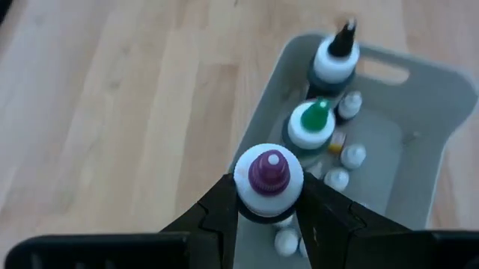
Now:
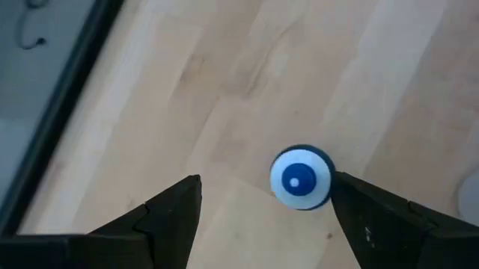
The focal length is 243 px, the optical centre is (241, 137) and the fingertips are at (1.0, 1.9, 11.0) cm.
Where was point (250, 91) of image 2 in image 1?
[65, 206]
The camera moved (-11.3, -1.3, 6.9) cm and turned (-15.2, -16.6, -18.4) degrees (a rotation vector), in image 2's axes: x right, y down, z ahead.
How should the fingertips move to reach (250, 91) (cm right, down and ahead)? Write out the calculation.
Match in image 1: (65, 206)
Lens distortion: small
With the camera's turn undone = (65, 206) rotated by (15.2, 16.6, 18.4) degrees = (155, 96)
Disparity in x = 155 − 250 = -95 px
Pixels from centre = 155 − 241 = -86 px
Depth = (focal length × move right − pixels from centre × move ahead) / disparity = (243 × (-11.3) − (-86) × 6.9) / (-95) = (-2745.9 − (-593.4)) / (-95) = -2152.5 / (-95) = 22.7 cm
Right of the camera = (x − centre x) × depth / focal length = (250 − 241) × 22.7 / 243 = 0.8 cm
Down from the camera = (y − centre y) × depth / focal length = (91 − 137) × 22.7 / 243 = -4.3 cm
From the fingertips = (right, down, depth) − fingertips = (0.8, -4.3, 22.7) − (1.0, 1.9, 11.0) = (-0.2, -6.2, 11.7) cm
Between the fingers? no
